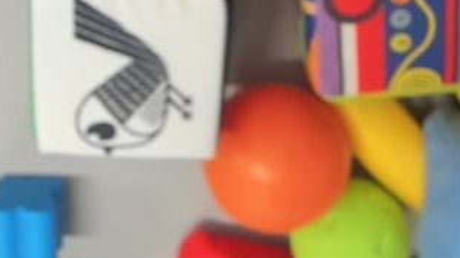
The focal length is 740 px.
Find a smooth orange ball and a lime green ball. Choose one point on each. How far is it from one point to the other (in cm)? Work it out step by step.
Smooth orange ball: at (279, 167), depth ≈ 33.7 cm
Lime green ball: at (351, 254), depth ≈ 36.5 cm
Offset across the image ≈ 6.1 cm
Depth offset = 36.5 - 33.7 = 2.8 cm
Distance = sqrt(offset across the image^2 + depth offset^2) = sqrt(6.1^2 + 2.8^2) = 6.7 cm
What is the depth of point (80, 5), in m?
0.294
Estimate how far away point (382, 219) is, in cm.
37.3
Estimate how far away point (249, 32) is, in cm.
37.9
